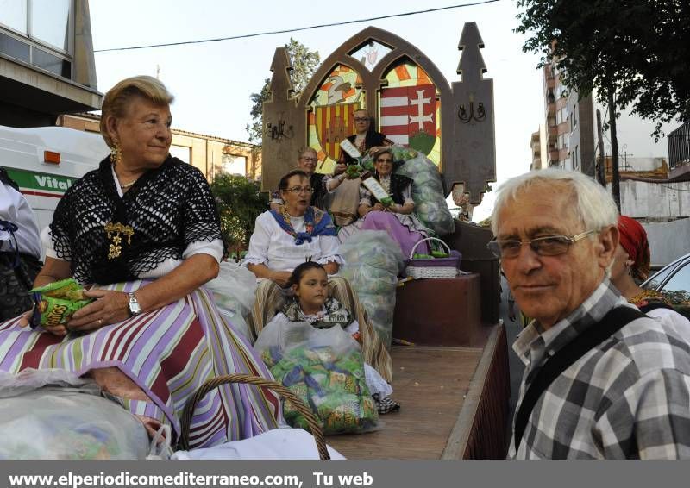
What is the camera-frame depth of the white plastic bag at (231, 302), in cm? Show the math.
Edge pixels: (205, 284), (254, 338)
Physical size across the line of sight ~ 30.9 cm
Apparent size = sqrt((254 - 205)**2 + (338 - 284)**2) = 73 px
Focal length ~ 600 px
Depth = focal length * physical size / apparent size = 600 * 30.9 / 73 = 254.0 cm
